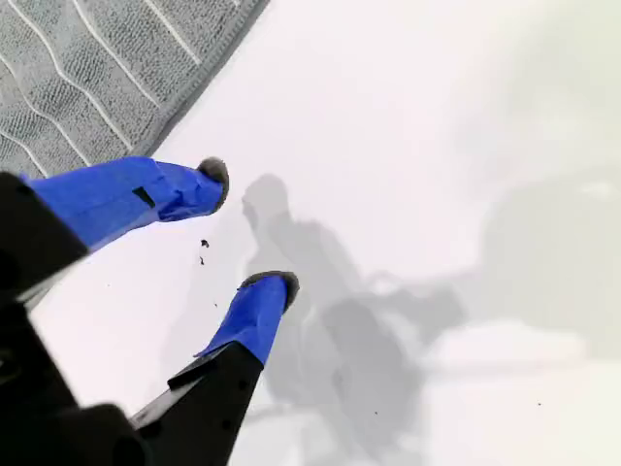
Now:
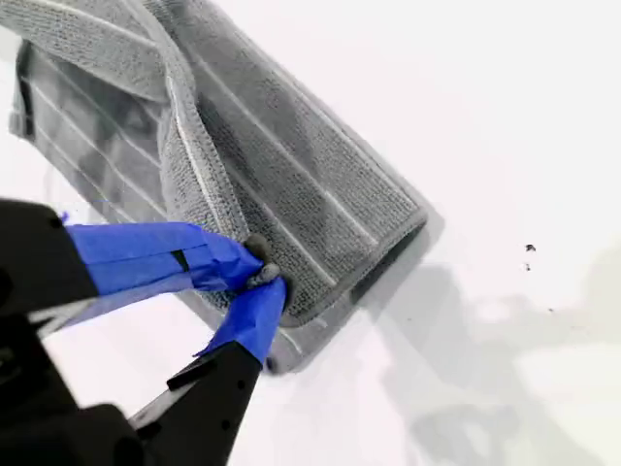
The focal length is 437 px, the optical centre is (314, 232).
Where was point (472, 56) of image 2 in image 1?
out of view
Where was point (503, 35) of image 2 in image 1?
out of view
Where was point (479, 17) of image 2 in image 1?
out of view
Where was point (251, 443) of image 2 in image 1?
out of view
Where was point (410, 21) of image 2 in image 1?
out of view
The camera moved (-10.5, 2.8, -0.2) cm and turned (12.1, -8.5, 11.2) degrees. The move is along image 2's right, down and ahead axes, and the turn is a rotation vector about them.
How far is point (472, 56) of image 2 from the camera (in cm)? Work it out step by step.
Same point in image 1: out of view, so can't triangulate
Estimated depth ≈ 19.1 cm
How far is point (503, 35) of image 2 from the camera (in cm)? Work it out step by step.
Same point in image 1: out of view, so can't triangulate
Estimated depth ≈ 18.6 cm
